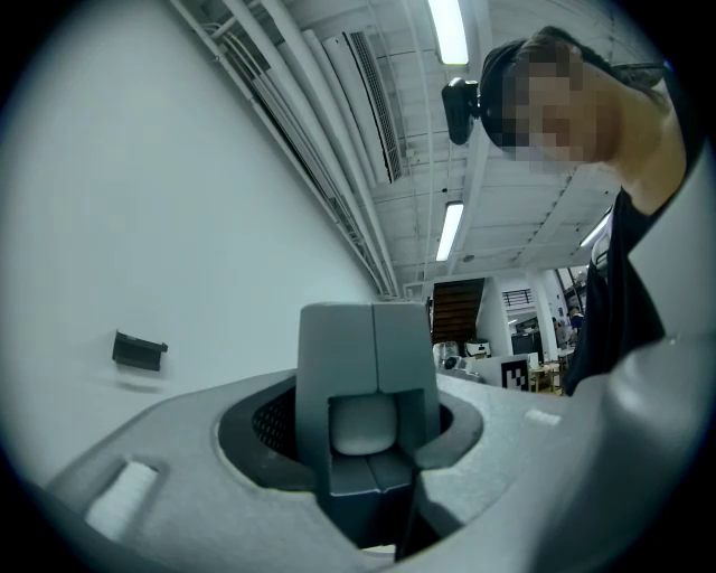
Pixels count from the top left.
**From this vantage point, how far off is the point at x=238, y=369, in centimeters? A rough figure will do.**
about 67cm

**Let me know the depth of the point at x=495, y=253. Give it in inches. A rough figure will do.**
about 107in

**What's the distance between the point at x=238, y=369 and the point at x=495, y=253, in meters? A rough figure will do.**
about 4.07m

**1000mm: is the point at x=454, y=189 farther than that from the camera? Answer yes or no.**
yes

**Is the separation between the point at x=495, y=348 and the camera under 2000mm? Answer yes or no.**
no

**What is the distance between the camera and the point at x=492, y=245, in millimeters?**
about 2534mm

